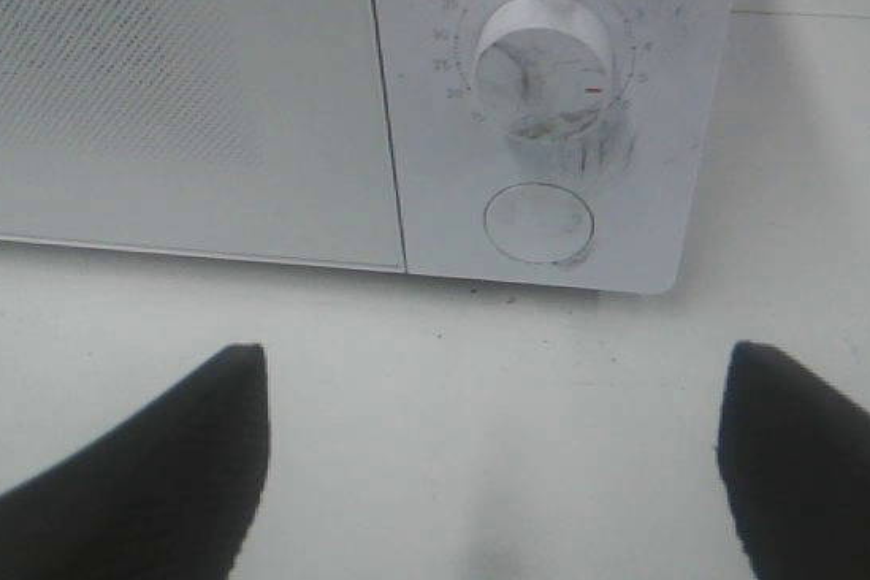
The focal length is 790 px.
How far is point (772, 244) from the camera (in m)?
0.318
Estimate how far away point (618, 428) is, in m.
0.253
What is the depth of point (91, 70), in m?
0.241
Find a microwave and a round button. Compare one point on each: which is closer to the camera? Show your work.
Microwave: pixel (420, 59), depth ≈ 22.2 cm
Round button: pixel (539, 224), depth ≈ 25.7 cm
Comparison: 22.2 < 25.7
Answer: microwave
